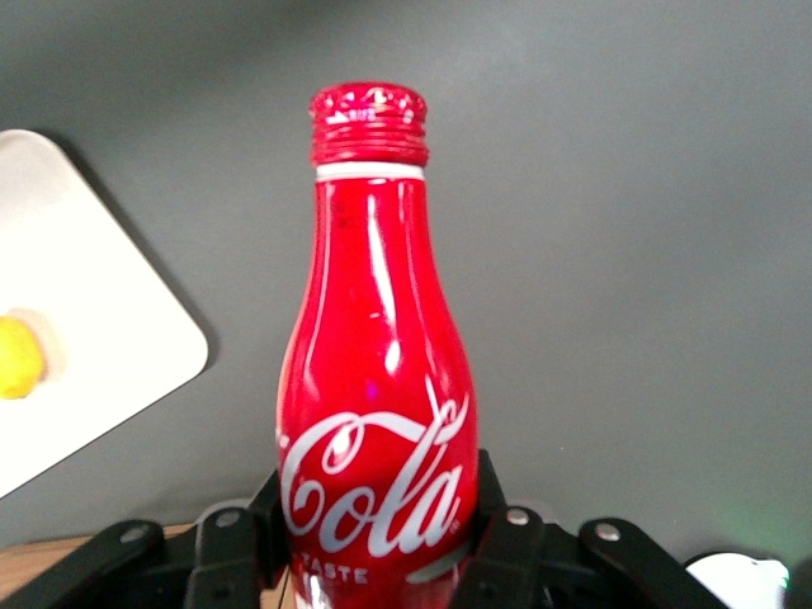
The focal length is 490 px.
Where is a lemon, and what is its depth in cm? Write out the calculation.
Pixel: (20, 354)
Edge pixels: (22, 322), (22, 396)
Span in the image = 396 − 322 = 74 px
Actual span ≈ 6.9 cm
Distance = focal length × actual span / span in the image = 490 × 6.9 / 74 = 45.7 cm
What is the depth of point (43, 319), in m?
0.470
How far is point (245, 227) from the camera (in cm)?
46.5
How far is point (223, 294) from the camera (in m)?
0.478
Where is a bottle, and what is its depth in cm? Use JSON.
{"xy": [376, 412], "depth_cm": 10.1}
